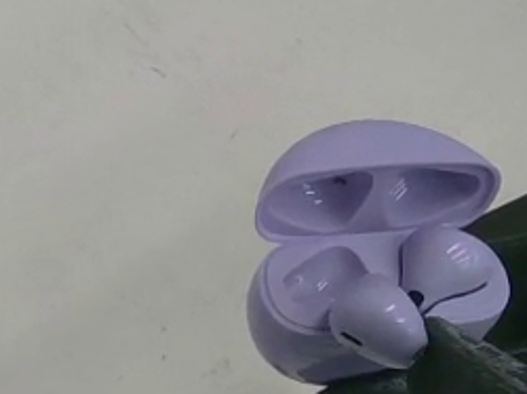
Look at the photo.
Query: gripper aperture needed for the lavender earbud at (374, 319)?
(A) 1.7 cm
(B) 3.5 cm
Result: (A)
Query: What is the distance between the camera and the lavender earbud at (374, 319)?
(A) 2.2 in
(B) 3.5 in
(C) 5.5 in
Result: (C)
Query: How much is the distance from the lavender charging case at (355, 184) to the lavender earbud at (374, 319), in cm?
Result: 2.6 cm
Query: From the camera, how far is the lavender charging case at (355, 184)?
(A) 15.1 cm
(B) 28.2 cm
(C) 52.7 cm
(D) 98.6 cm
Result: (A)
